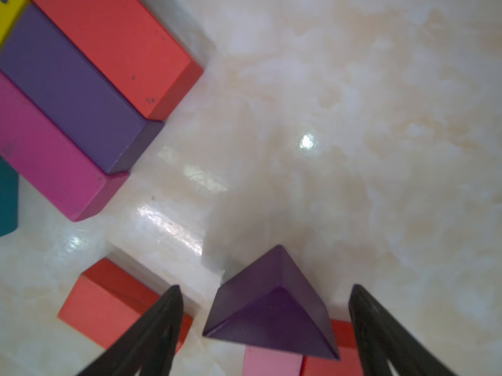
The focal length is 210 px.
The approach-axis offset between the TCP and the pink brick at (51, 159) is 0.022 m.
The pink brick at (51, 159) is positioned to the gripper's left.
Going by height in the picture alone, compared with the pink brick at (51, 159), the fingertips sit lower.
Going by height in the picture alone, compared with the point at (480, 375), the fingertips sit higher.
